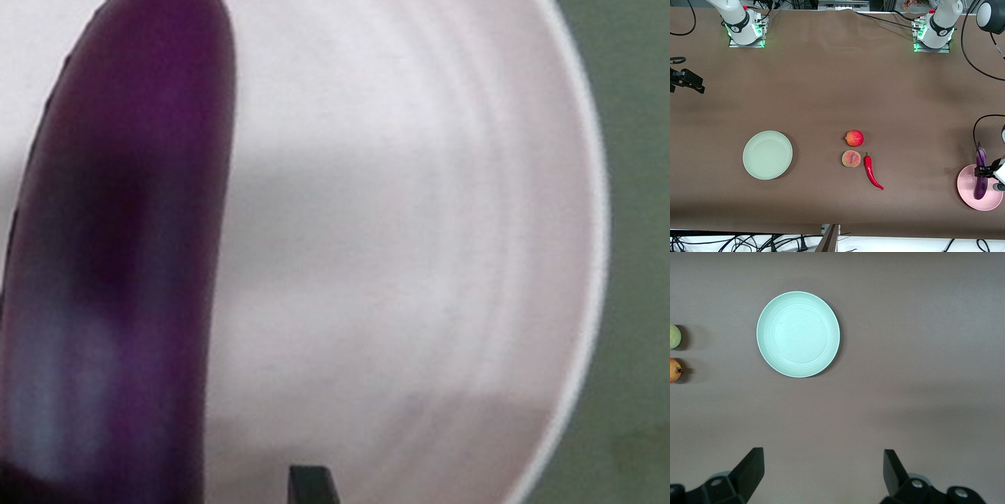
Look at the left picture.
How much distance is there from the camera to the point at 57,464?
0.143 meters

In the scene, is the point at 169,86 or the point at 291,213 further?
the point at 291,213

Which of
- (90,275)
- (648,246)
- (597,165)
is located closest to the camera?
(90,275)

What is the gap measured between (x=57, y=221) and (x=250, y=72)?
6.6 cm

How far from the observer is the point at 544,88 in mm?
190

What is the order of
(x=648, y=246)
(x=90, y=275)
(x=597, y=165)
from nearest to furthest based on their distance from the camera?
1. (x=90, y=275)
2. (x=597, y=165)
3. (x=648, y=246)

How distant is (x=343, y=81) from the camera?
19.8cm

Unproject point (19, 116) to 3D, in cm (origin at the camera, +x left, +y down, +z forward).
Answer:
(7.0, -3.0, 18.5)

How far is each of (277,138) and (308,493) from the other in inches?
3.21

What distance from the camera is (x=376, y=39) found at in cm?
19.6

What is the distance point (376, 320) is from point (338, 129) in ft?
0.146

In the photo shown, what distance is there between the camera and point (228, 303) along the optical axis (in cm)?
20.0

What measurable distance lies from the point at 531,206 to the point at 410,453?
0.061 metres

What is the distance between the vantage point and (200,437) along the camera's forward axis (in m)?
0.159

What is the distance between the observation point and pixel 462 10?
19.1 cm

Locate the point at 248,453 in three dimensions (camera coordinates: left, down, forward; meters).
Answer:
(0.020, 0.046, 0.204)

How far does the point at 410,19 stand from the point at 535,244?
0.184 feet

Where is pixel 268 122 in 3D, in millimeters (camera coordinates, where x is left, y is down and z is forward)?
(15, -29, 196)

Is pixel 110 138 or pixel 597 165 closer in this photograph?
pixel 110 138

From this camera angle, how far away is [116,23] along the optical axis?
0.163 m

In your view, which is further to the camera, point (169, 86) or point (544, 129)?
point (544, 129)

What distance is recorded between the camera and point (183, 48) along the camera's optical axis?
0.162m

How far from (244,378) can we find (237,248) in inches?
1.18
